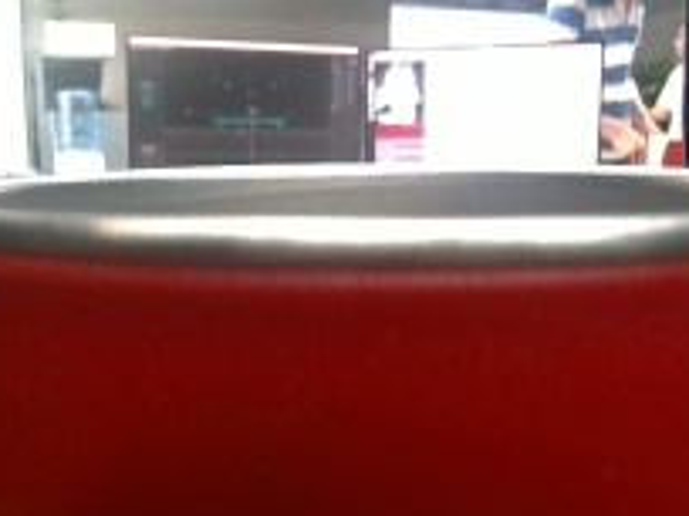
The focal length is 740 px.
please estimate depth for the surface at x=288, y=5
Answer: The camera is 403.7 cm from the surface at x=288, y=5.
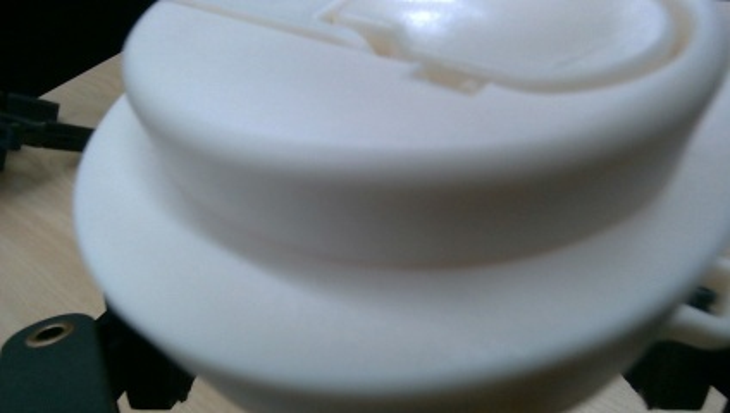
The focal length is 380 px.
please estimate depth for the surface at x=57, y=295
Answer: The camera is 24.4 cm from the surface at x=57, y=295.
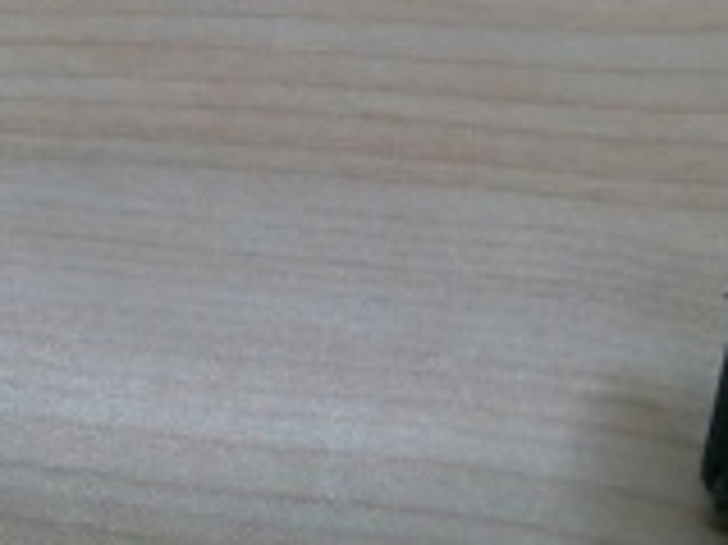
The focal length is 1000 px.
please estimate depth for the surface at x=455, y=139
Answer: The camera is 12.0 cm from the surface at x=455, y=139.
